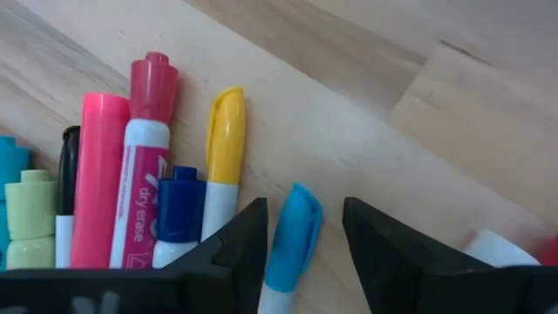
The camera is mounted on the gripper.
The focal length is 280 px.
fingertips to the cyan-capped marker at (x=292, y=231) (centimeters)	1
